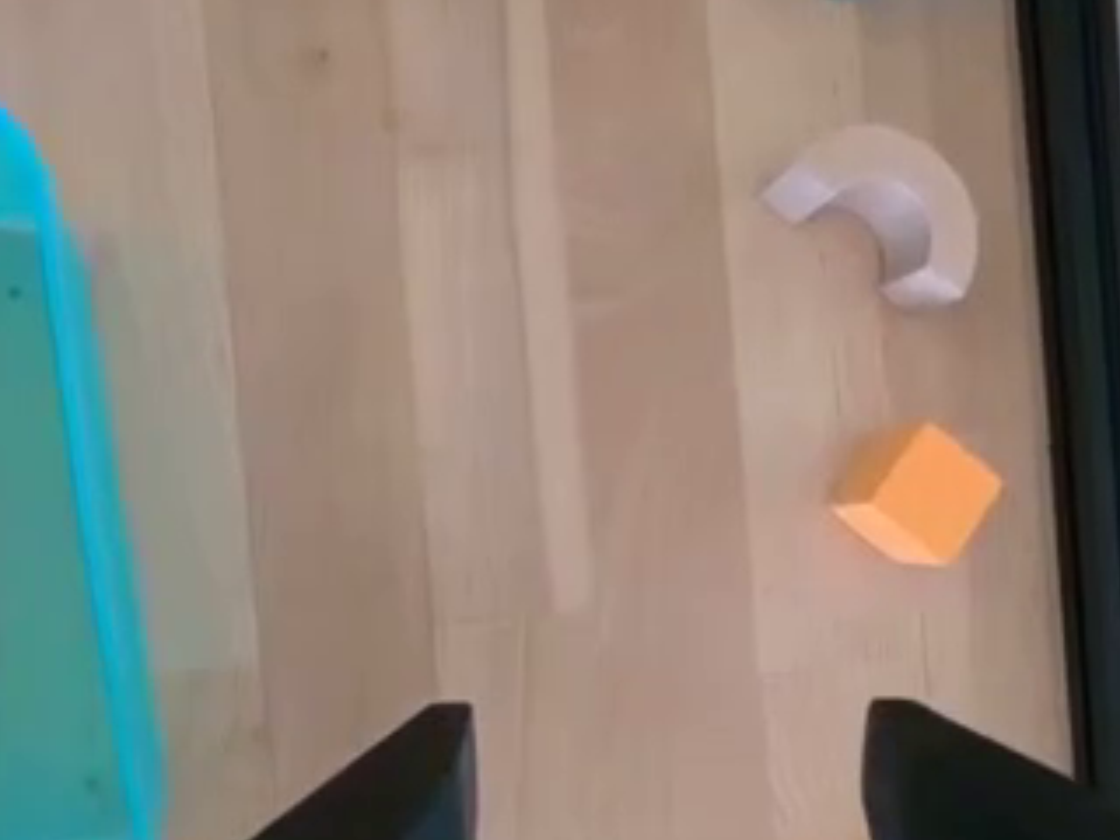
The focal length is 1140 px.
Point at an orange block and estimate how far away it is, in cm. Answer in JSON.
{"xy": [918, 495], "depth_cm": 31.4}
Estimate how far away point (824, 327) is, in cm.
33.9
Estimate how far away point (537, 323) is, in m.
0.324
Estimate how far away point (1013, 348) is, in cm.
35.0
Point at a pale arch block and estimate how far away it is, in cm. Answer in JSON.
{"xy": [890, 215], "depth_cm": 32.5}
